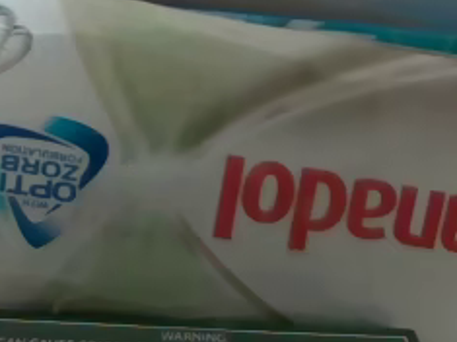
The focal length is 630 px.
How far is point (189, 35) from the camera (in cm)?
8.3
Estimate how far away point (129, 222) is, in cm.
8.6
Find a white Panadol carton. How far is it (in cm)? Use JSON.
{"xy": [30, 142], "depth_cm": 8.4}
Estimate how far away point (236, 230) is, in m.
0.087
